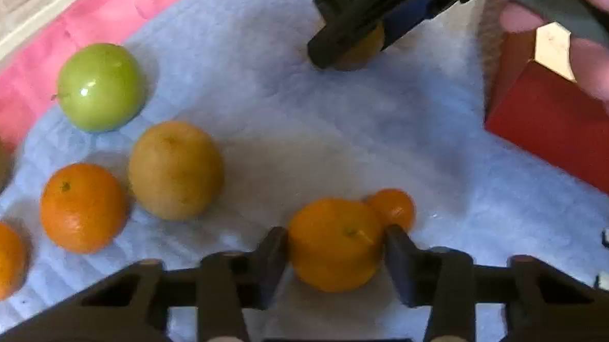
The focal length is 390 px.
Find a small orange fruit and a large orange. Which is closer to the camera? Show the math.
Small orange fruit: pixel (390, 207), depth ≈ 16.8 cm
Large orange: pixel (335, 244), depth ≈ 13.0 cm
Compare the depths: 13.0 < 16.8
Closer: large orange
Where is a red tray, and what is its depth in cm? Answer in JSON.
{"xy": [591, 133], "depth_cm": 19.2}
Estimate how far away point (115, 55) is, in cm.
16.8
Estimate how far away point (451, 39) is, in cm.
27.7
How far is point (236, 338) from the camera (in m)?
0.061
